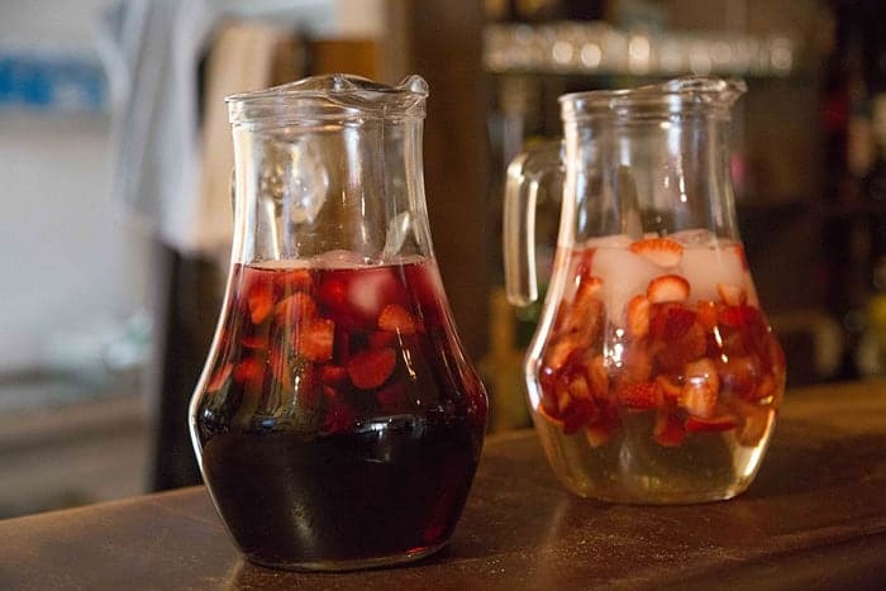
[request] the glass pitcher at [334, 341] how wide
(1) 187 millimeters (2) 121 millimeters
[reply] 2
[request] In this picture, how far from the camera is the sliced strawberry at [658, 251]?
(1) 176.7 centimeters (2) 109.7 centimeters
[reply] 2
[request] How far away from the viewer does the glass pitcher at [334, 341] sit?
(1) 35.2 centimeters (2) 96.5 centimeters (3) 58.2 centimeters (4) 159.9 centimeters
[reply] 2
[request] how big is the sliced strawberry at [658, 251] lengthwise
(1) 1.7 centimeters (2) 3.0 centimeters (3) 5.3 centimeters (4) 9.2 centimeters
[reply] 2
